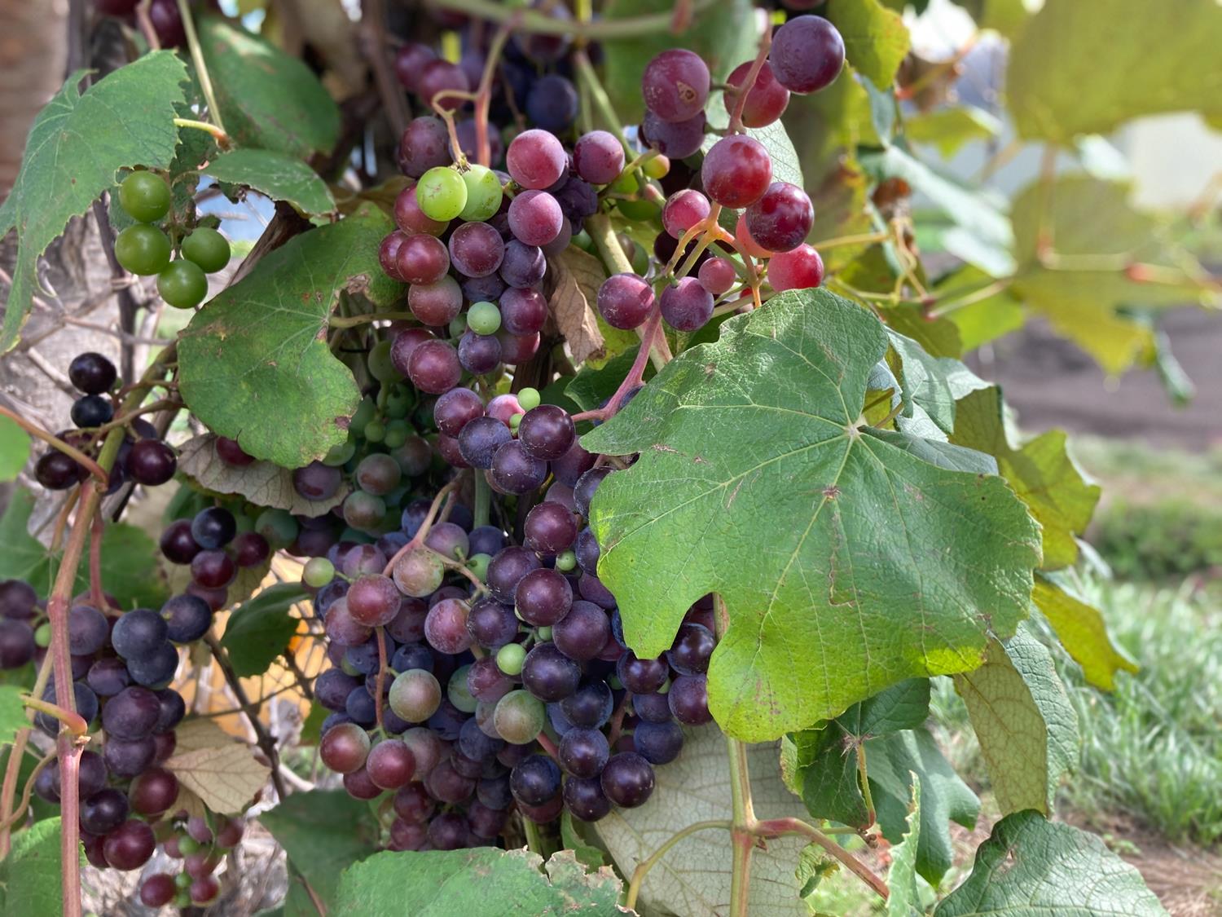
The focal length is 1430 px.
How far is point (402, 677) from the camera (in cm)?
34.7
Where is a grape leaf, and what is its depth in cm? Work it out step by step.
Pixel: (820, 572)
Edges: (644, 389), (970, 667)
Size in pixels = √((970 - 644)² + (667 - 389)²) = 428 px
Physical size ≈ 9.2 cm
Depth = focal length × physical size / size in pixels = 1430 × 9.2 / 428 = 30.7 cm
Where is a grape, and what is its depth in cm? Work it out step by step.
Pixel: (806, 54)
Edges: (789, 90), (824, 19)
Size in pixels = √((824 - 789)² + (90 - 19)²) = 79 px
Physical size ≈ 1.8 cm
Depth = focal length × physical size / size in pixels = 1430 × 1.8 / 79 = 32.6 cm
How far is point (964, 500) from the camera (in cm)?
30.7
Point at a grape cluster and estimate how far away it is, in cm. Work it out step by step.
Pixel: (159, 244)
Edges: (122, 181), (203, 300)
Size in pixels = √((203 - 122)² + (300 - 181)²) = 144 px
Physical size ≈ 3.6 cm
Depth = focal length × physical size / size in pixels = 1430 × 3.6 / 144 = 35.8 cm
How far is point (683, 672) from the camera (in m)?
0.325
